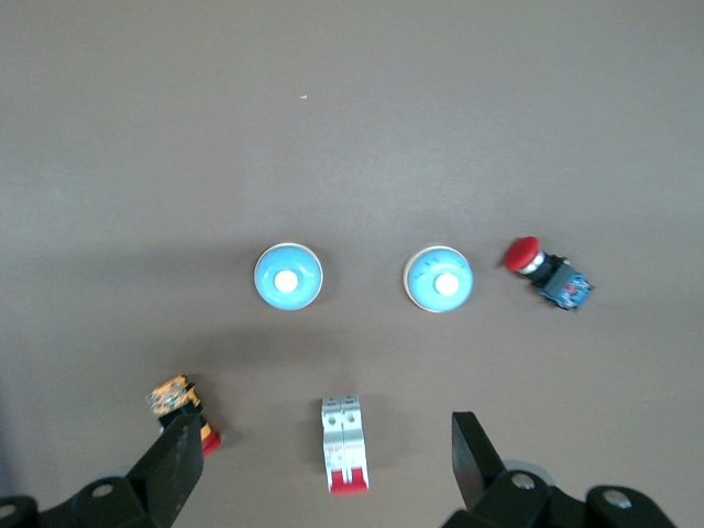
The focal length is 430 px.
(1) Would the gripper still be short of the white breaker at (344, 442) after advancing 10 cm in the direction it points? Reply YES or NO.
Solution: YES
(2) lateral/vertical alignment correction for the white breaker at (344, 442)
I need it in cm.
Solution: 0.4 right and 11.6 down
